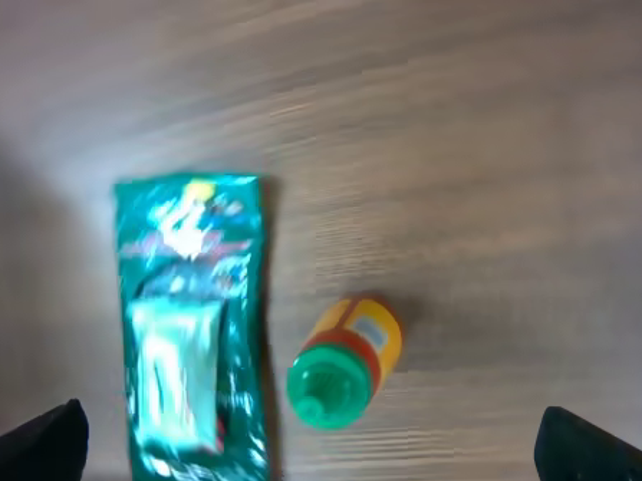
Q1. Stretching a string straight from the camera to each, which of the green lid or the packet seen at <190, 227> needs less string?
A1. the green lid

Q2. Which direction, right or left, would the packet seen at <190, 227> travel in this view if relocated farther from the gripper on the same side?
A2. left

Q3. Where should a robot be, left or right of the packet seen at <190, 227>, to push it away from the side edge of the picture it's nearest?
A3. left

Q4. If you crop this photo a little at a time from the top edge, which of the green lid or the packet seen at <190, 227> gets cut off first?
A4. the packet

